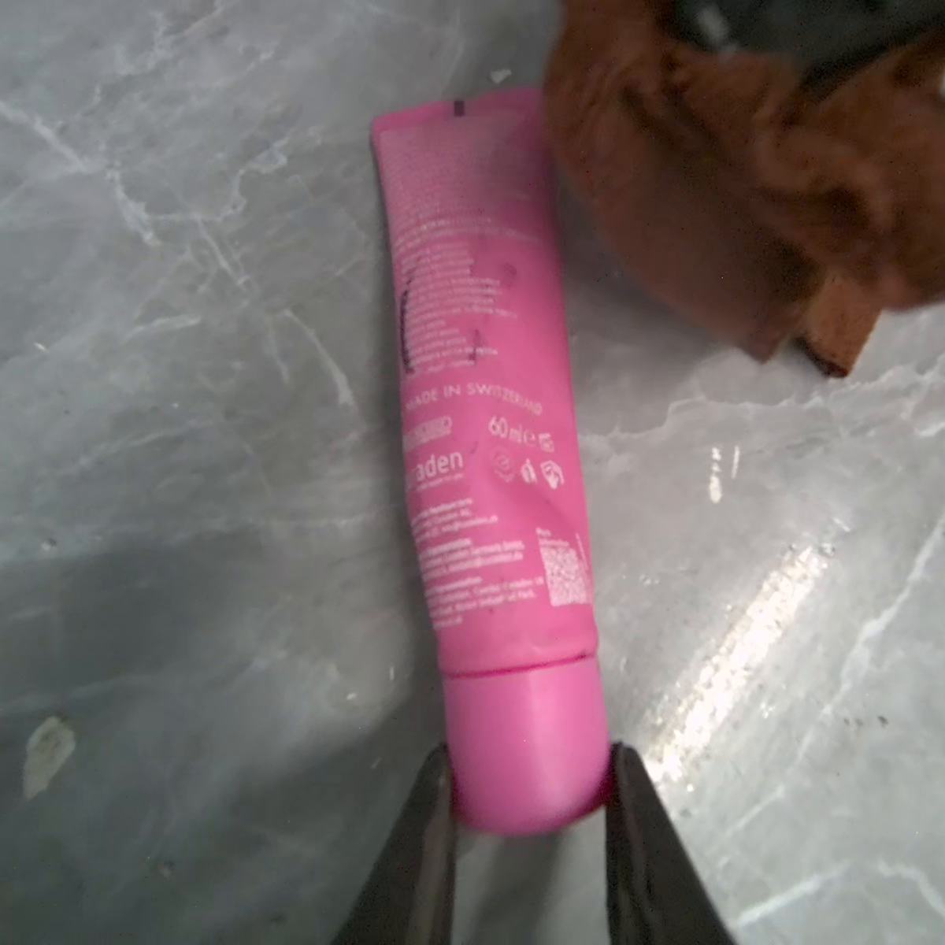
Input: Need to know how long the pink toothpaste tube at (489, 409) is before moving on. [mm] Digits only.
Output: 149
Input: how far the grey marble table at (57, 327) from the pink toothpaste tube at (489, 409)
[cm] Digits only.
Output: 10.2
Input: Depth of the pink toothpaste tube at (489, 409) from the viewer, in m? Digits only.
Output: 0.103
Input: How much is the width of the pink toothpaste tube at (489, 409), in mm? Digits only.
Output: 36
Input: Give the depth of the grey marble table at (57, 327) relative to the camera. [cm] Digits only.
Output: 11.9
